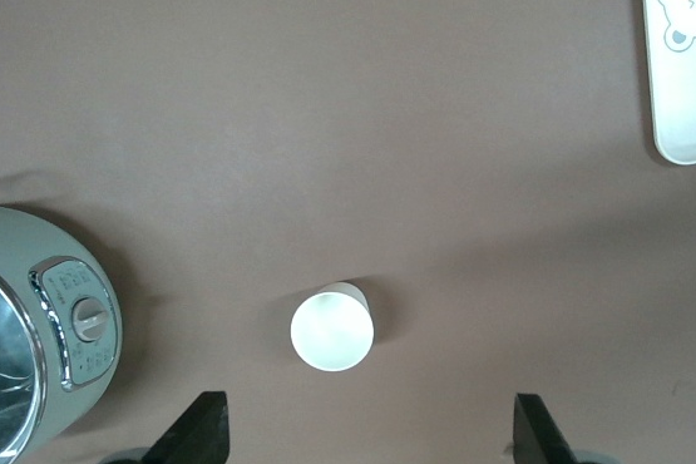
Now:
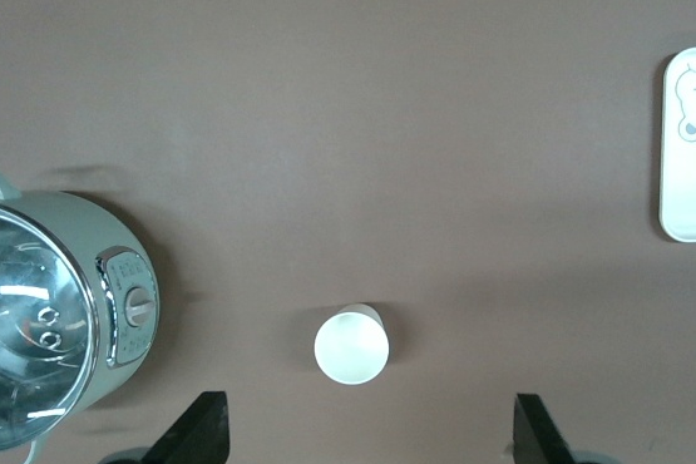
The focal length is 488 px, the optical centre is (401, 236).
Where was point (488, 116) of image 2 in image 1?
[450, 54]
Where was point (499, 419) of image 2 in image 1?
[508, 384]
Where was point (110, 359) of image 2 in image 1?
[66, 381]
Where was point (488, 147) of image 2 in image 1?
[455, 89]
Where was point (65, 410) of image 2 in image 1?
[18, 449]
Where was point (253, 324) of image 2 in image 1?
[227, 320]
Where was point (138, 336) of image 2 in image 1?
[96, 351]
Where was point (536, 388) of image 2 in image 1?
[542, 346]
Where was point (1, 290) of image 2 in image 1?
out of view
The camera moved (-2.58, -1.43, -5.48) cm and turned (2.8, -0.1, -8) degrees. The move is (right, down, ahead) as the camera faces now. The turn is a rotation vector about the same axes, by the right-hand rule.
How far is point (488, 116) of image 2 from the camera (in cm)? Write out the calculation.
In image 1: (450, 54)
Lens distortion: small
With the camera's turn undone = (450, 54) rotated by (-2.8, 0.1, 8) degrees = (473, 89)
Shift in y = 89 - 116 = -27 px
Pixels from centre = 89 - 236 = -147 px
Depth = (focal length * move down - pixels from centre * move ahead) / shift = (488 * (-1.43) - (-147) * (-5.48)) / (-27) = (-697.84 - 805.56) / (-27) = -1503.4 / (-27) = 55.7 cm
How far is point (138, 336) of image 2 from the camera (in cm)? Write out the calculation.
In image 1: (96, 351)
Lens distortion: small
With the camera's turn undone = (96, 351) rotated by (-2.8, 0.1, 8) degrees = (79, 332)
Shift in x = 79 - 138 = -59 px
Pixels from centre = 79 - 401 = -322 px
Depth = (focal length * move right - pixels from centre * move ahead) / shift = (488 * (-2.58) - (-322) * (-5.48)) / (-59) = (-1259.04 - 1764.56) / (-59) = -3023.6 / (-59) = 51.2 cm
